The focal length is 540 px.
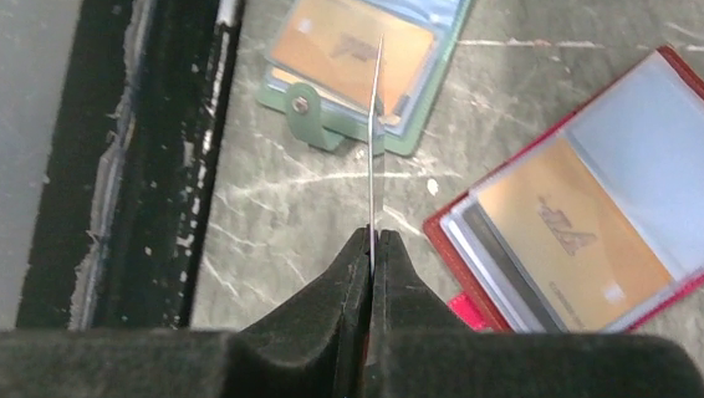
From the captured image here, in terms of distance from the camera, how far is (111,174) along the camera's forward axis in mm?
357

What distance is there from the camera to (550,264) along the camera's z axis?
257 mm

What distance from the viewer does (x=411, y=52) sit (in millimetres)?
299

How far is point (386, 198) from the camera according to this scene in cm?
30.3

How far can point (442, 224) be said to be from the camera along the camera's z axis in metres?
0.282

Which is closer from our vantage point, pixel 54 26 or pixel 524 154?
pixel 524 154

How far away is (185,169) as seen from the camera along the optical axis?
344 millimetres

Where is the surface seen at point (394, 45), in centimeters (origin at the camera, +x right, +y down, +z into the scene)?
(2.5, -8.7, 30.3)

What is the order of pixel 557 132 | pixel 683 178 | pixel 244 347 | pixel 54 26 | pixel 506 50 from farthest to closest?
pixel 54 26
pixel 506 50
pixel 557 132
pixel 683 178
pixel 244 347

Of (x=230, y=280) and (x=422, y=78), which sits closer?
(x=422, y=78)

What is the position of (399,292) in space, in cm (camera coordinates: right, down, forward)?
(0.9, 1.7, 9.7)

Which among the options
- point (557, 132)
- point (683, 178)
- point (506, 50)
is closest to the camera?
point (683, 178)

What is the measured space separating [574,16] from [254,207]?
212 mm

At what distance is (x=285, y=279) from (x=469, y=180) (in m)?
0.119

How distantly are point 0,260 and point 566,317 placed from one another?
1.165 ft

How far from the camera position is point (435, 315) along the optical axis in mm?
86

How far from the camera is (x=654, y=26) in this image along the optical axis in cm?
26.8

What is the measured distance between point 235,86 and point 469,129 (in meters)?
0.149

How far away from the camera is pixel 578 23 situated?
0.281 meters

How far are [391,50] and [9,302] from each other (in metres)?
0.293

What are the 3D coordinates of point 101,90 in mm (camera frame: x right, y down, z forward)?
(-165, -72, 367)

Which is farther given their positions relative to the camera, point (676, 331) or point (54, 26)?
point (54, 26)

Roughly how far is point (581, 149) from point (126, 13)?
304 mm
